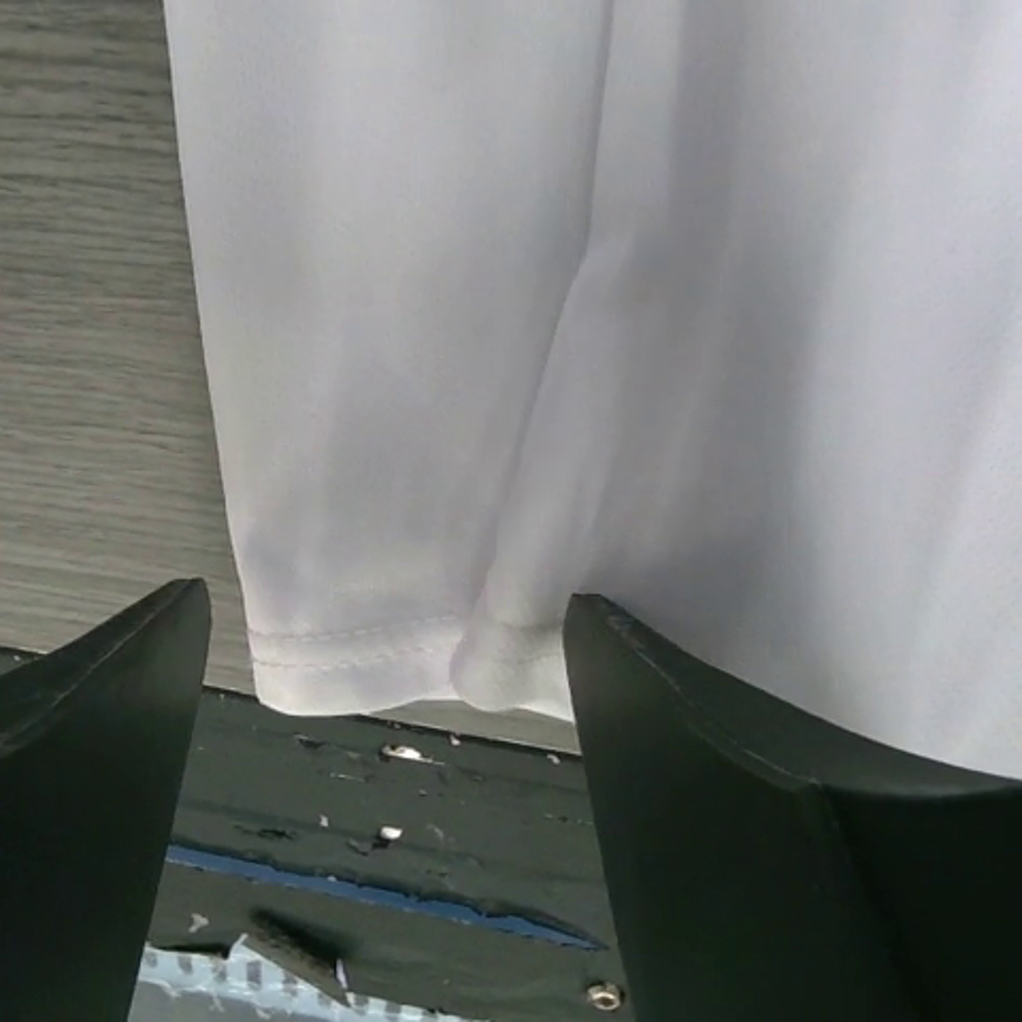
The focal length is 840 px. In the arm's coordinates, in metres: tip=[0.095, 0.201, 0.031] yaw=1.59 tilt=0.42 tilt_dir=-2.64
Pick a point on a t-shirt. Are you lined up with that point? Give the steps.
T-shirt: pixel (667, 307)
Spot straight below the gripper: (395, 580)
Offset right in the image ≈ 0.042 m
Offset up in the image ≈ 0.052 m
Image right, in the arm's axes = (cos(yaw), sin(yaw)) = (cos(1.59), sin(1.59)) = (-0.019, 1.000)
Image up, in the arm's axes = (-sin(yaw), cos(yaw)) = (-1.000, -0.019)
Move = offset right * image right + offset up * image up = 0.042 * (-0.019, 1.000) + 0.052 * (-1.000, -0.019) = (-0.053, 0.041) m
Goal = tip + move = (0.095, 0.201) + (-0.053, 0.041) = (0.042, 0.242) m
Length of the move = sqrt((-0.053)^2 + 0.041^2) = 0.067 m
Lined up (within 0.02 m)? 0.067 >= 0.02, so no
